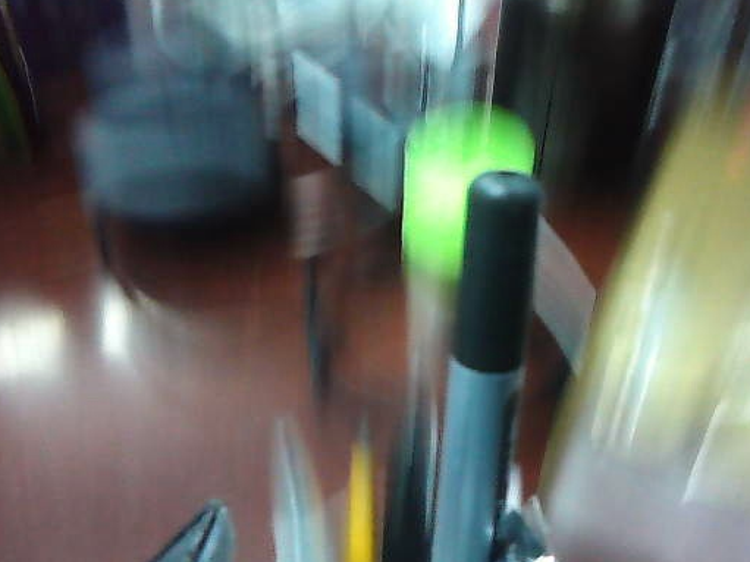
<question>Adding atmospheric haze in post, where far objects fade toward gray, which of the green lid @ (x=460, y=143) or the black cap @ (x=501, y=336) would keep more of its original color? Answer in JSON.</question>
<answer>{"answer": "the black cap"}</answer>
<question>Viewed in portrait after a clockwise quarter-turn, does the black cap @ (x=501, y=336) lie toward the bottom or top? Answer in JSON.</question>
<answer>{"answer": "bottom"}</answer>
